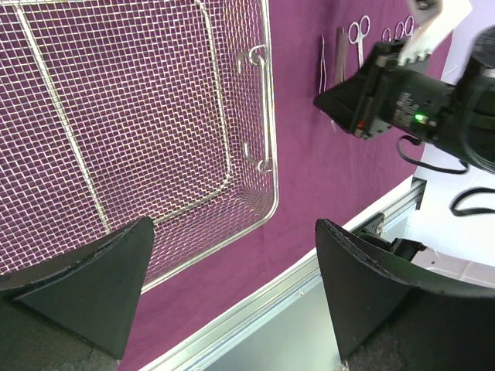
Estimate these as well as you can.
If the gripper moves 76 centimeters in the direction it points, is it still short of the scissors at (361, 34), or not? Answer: nope
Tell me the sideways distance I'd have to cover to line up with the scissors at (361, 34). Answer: right: 17.0 centimeters
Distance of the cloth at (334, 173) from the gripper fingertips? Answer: 40.8 centimeters
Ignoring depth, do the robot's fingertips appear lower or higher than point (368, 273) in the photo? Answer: higher
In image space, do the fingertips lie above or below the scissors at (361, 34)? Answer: below
